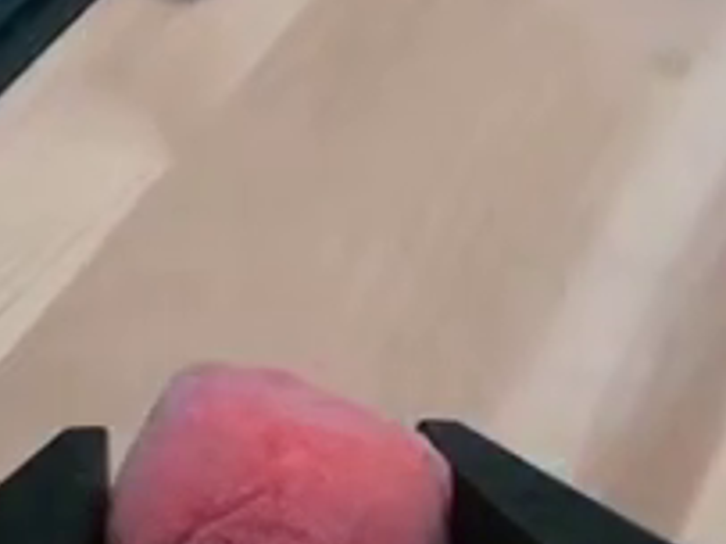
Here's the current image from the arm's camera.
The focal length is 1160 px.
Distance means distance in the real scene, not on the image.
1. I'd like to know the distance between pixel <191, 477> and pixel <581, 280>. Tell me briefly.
Roughly 21.4 centimeters in a straight line.
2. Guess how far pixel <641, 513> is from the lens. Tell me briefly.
26.2 centimeters or so.
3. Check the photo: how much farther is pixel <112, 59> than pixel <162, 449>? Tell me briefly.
19.8 centimeters farther.
